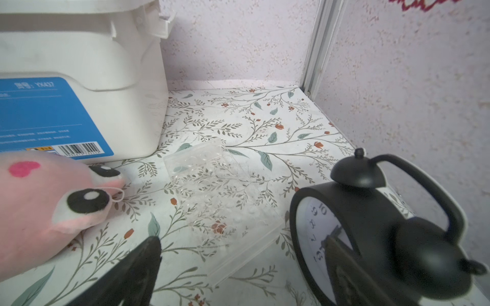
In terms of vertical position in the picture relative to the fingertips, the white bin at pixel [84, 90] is further up.
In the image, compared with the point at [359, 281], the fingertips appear higher.
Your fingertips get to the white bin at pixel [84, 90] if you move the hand 15.5cm to the left, 5.9cm up and 11.5cm forward.
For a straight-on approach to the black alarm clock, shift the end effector 7.3cm to the right and 0.6cm down.
